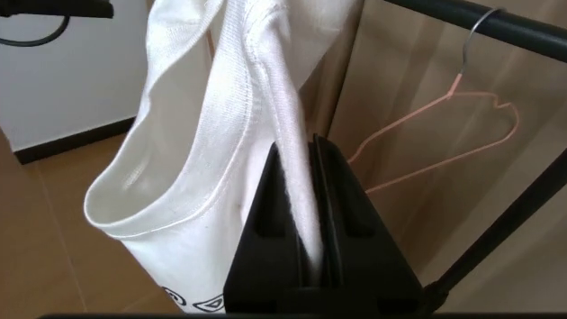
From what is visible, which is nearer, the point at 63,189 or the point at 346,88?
the point at 346,88

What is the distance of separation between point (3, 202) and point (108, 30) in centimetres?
100.8

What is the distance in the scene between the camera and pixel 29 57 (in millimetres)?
1373

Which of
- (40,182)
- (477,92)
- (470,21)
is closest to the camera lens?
(470,21)

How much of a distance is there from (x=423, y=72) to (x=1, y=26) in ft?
5.632

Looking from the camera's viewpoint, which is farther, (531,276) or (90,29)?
(90,29)

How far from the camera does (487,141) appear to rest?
1.783 ft

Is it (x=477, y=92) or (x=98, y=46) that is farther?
(x=98, y=46)

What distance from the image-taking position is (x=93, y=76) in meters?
1.584

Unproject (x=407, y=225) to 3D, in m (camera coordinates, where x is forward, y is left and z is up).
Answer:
(0.834, -0.359, -0.192)

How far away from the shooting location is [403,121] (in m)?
0.647

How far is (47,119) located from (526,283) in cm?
211.1

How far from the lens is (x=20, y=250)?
1.214 m

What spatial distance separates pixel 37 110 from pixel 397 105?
1797 mm

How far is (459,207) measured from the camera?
636 mm

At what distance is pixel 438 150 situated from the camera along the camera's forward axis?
645 mm

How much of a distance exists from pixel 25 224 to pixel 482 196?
5.819 feet

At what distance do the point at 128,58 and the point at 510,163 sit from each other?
182.0 cm

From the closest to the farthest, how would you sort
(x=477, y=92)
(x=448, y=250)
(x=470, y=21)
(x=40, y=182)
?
(x=470, y=21), (x=477, y=92), (x=448, y=250), (x=40, y=182)

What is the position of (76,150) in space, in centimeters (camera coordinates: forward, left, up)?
(172.3, 125.8, 5.2)

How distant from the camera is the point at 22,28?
4.213 feet

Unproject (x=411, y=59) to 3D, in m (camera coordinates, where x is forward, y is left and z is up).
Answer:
(0.591, -0.264, 0.205)

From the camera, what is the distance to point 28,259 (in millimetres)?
1192
